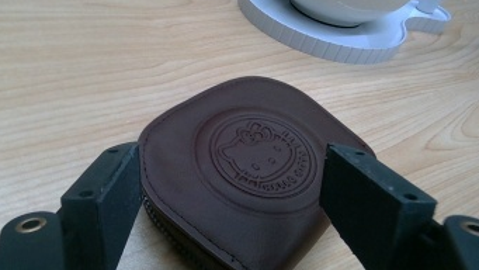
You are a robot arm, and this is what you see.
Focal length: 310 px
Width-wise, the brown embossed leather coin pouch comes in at 3.4 inches.
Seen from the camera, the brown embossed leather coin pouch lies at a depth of 5.5 inches.
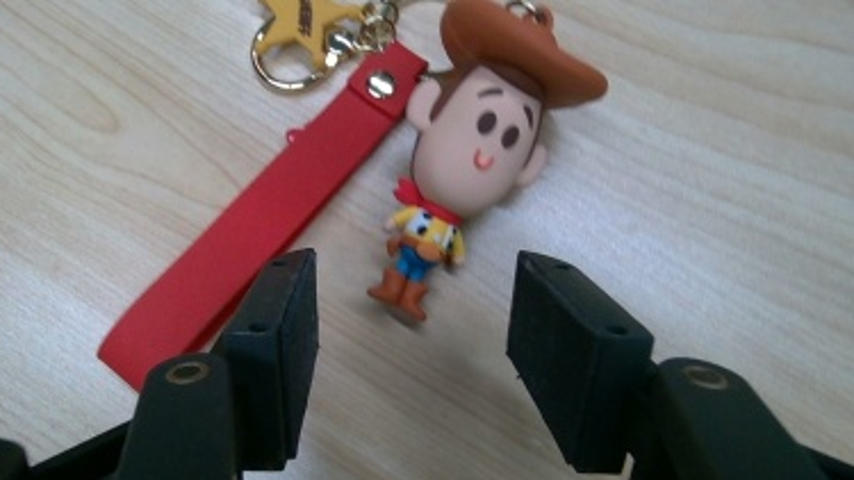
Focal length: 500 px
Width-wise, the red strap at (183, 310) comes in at 0.7 inches.
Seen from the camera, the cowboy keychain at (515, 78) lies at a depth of 4.2 inches.
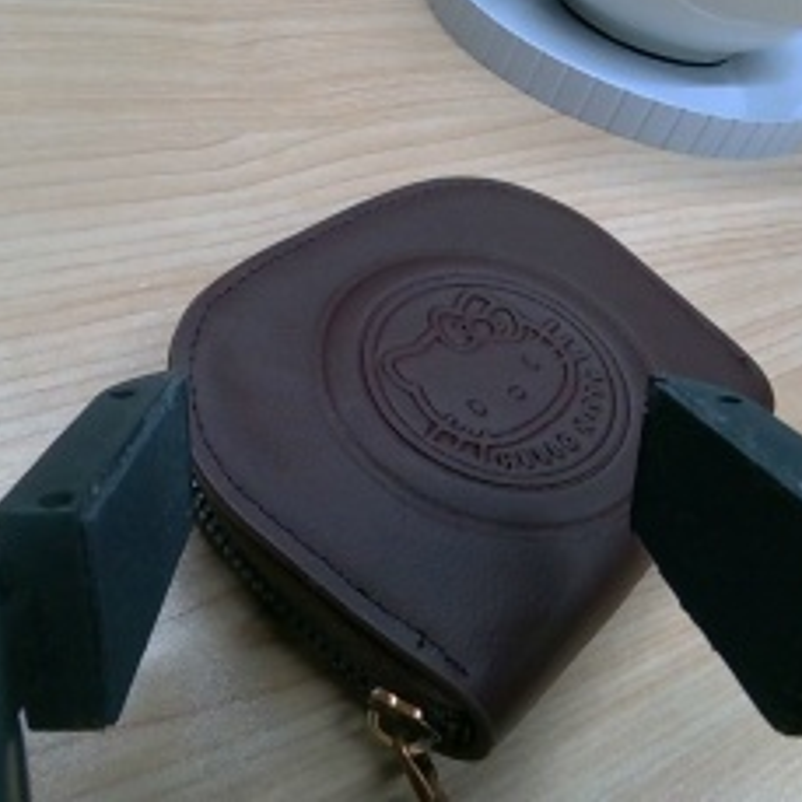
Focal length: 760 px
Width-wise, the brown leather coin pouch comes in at 3.3 inches.
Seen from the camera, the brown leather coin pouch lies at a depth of 5.3 inches.
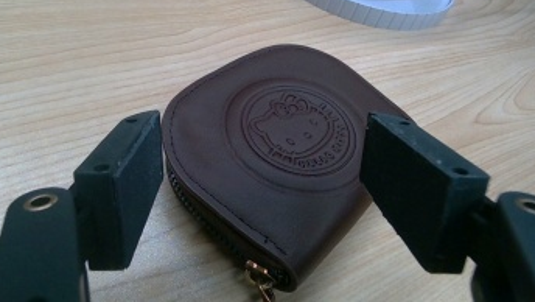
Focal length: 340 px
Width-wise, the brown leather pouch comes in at 3.4 inches.
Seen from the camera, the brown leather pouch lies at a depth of 5.6 inches.
